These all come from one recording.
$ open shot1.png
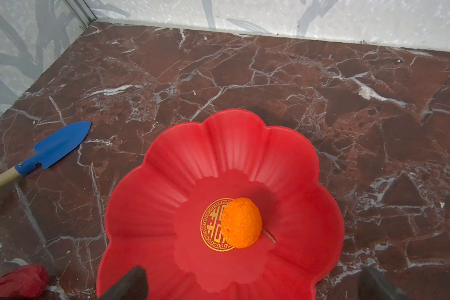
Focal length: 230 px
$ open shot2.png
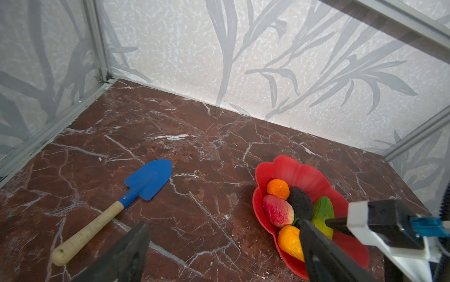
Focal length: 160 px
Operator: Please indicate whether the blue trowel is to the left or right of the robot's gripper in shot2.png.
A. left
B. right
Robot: A
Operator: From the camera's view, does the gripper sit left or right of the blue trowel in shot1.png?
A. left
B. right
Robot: B
